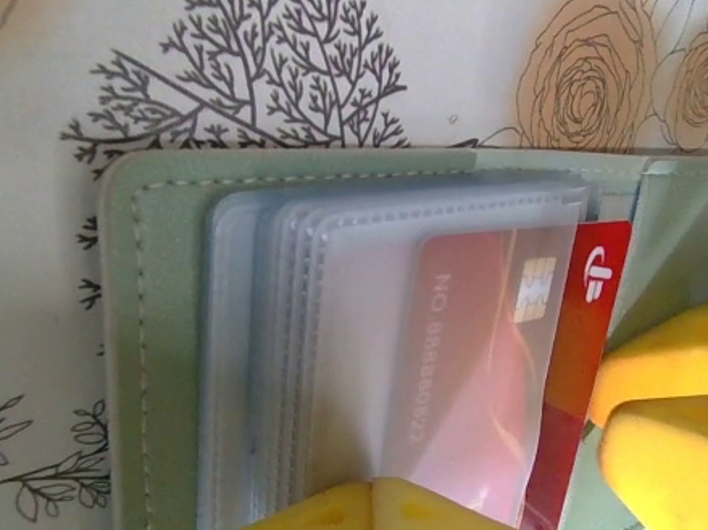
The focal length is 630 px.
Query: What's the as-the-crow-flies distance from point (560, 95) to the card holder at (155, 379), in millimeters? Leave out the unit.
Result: 83
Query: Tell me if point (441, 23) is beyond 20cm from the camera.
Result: No.
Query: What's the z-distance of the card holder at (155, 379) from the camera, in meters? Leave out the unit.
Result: 0.082
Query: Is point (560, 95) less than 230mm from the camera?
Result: Yes.
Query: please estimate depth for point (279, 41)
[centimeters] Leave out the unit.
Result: 7.9
